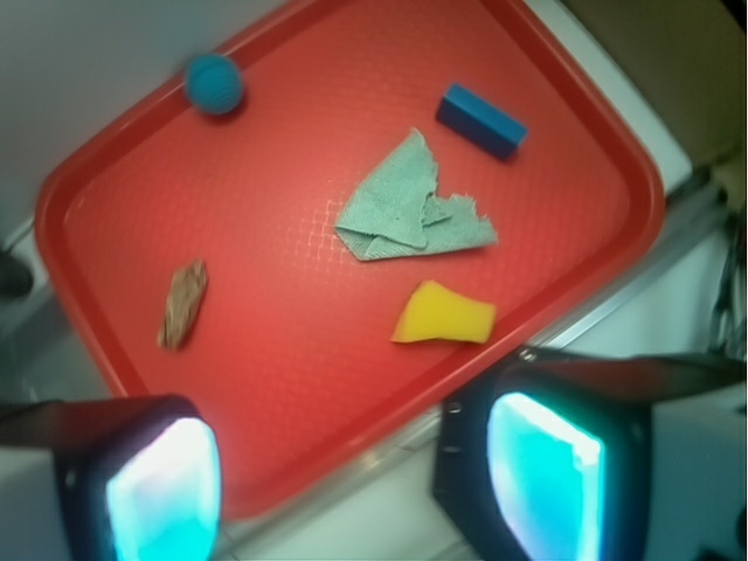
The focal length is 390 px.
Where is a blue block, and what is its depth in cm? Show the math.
Position in the image: (463, 111)
Edges: (443, 99), (518, 146)
Size in the image = sqrt((518 - 443)^2 + (146 - 99)^2) = 89 px
True size: about 5.8 cm
Depth = focal length * true size / size in the image = 390 * 5.8 / 89 = 25.4 cm
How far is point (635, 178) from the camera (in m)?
0.259
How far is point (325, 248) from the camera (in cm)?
27.2
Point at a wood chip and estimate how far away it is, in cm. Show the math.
Position in the image: (191, 279)
Edges: (167, 349), (196, 261)
Size in the image = sqrt((196 - 167)^2 + (349 - 261)^2) = 93 px
True size: about 6.3 cm
Depth = focal length * true size / size in the image = 390 * 6.3 / 93 = 26.4 cm
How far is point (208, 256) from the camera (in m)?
0.276
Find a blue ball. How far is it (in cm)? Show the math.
Position in the image: (214, 76)
Edges: (214, 54), (214, 113)
Size in the image = 113 - 54 = 59 px
True size: about 4.0 cm
Depth = focal length * true size / size in the image = 390 * 4.0 / 59 = 26.4 cm
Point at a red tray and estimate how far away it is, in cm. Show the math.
Position in the image: (289, 365)
Edges: (106, 379), (568, 56)
Size in the image = sqrt((568 - 106)^2 + (379 - 56)^2) = 564 px
True size: about 39.9 cm
Depth = focal length * true size / size in the image = 390 * 39.9 / 564 = 27.6 cm
